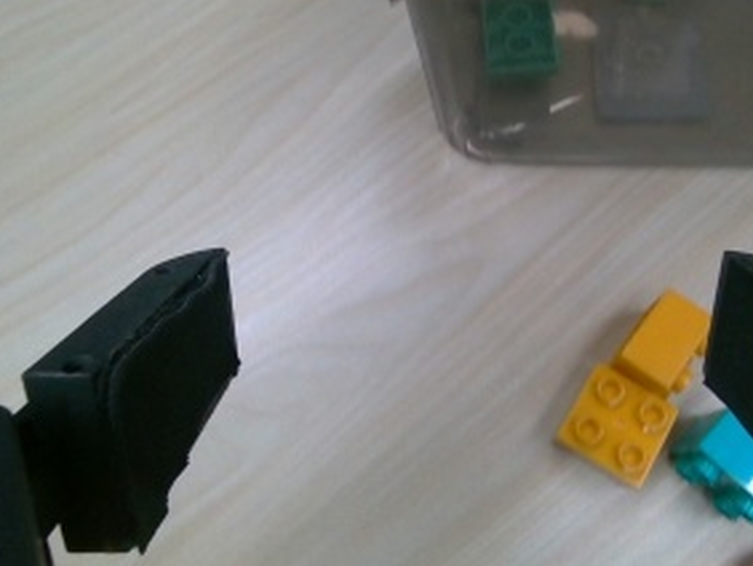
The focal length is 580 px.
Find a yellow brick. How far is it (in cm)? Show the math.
Pixel: (612, 431)
Opposite edges: (578, 400), (658, 448)
Size in the image = sqrt((658 - 578)^2 + (448 - 400)^2) = 93 px
Physical size: about 3.1 cm
Distance from the camera = focal length * physical size / size in the image = 580 * 3.1 / 93 = 19.3 cm
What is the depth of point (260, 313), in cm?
25.1
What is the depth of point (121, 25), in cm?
32.4
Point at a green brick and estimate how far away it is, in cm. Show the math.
Pixel: (524, 57)
Opposite edges: (484, 37), (554, 37)
Size in the image = 554 - 484 = 70 px
Physical size: about 2.1 cm
Distance from the camera = focal length * physical size / size in the image = 580 * 2.1 / 70 = 17.4 cm
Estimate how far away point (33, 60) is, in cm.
32.1
